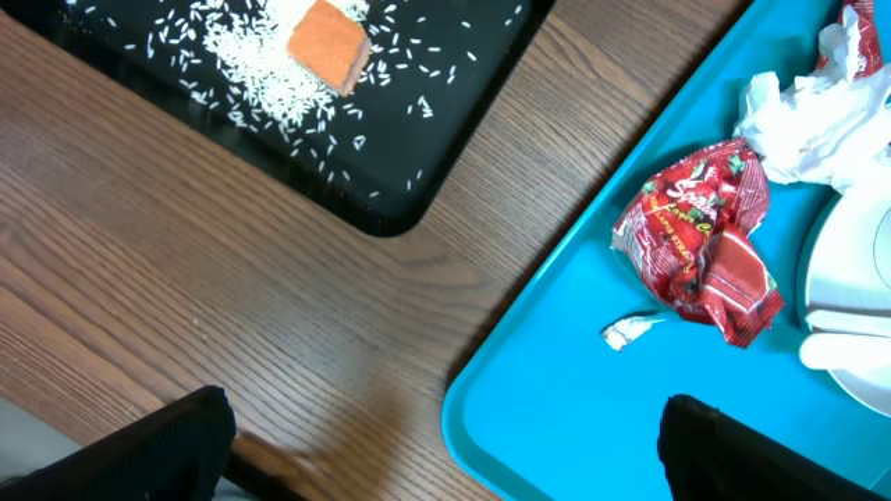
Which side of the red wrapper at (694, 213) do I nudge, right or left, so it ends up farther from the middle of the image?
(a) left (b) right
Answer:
(a)
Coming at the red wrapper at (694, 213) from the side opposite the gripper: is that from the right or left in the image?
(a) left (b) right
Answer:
(b)
